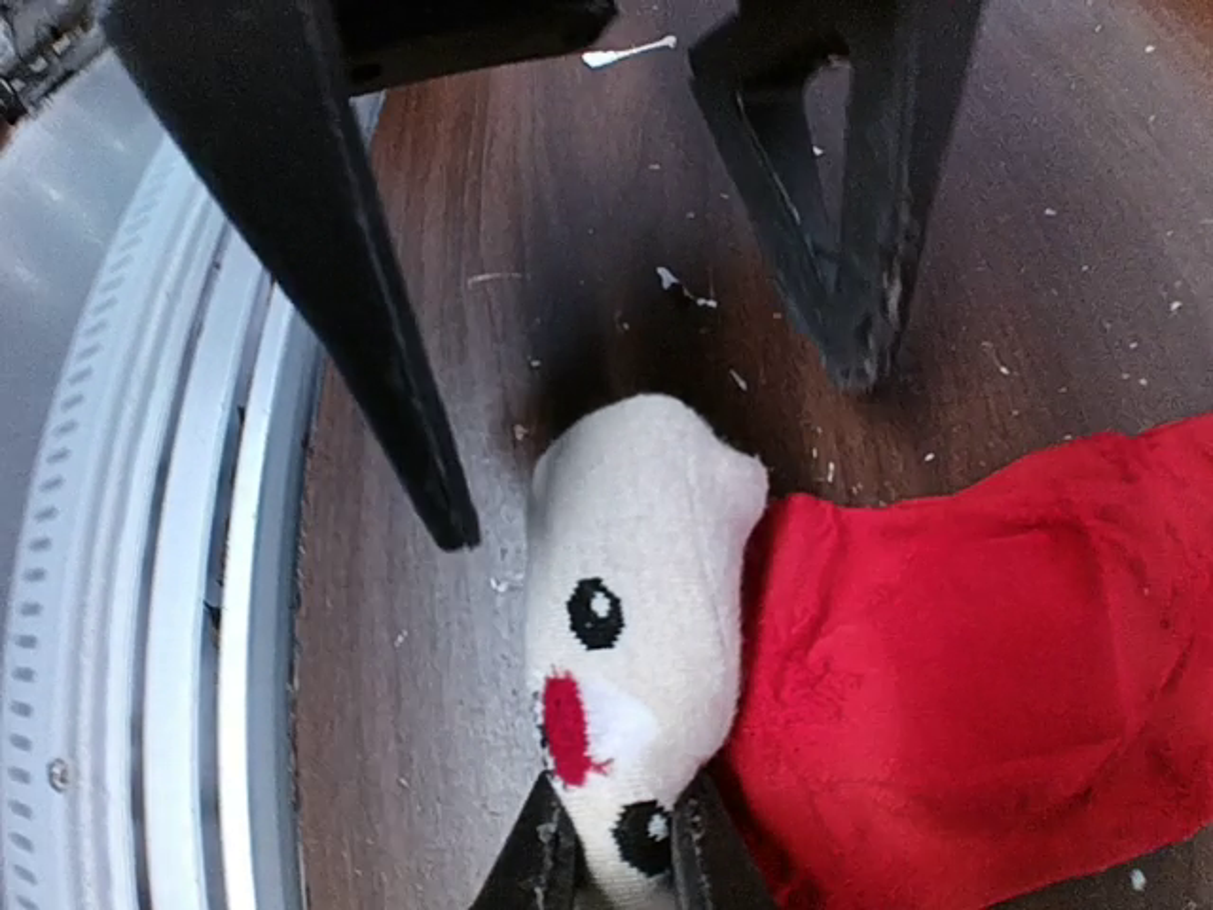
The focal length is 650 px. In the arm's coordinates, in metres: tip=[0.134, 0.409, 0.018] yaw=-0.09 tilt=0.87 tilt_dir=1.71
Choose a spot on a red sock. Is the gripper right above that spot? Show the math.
Red sock: pixel (975, 728)
Where the gripper would land: (625, 796)
Error right in the picture ≈ 0.054 m
Error up in the picture ≈ 0.007 m
Picture right, in the arm's axes = (cos(yaw), sin(yaw)) = (cos(-0.09), sin(-0.09)) = (0.996, -0.090)
Picture up, in the arm's axes = (-sin(yaw), cos(yaw)) = (0.090, 0.996)
Move = error right · picture right + error up · picture up = 0.054 · (0.996, -0.090) + 0.007 · (0.090, 0.996) = (0.054, 0.002) m
Target = tip + move = (0.134, 0.409) + (0.054, 0.002) = (0.188, 0.411) m
Distance to move = √(0.054² + 0.002²) = 0.054 m
Lined up (within 0.02 m)? 0.054 ≥ 0.02, so no
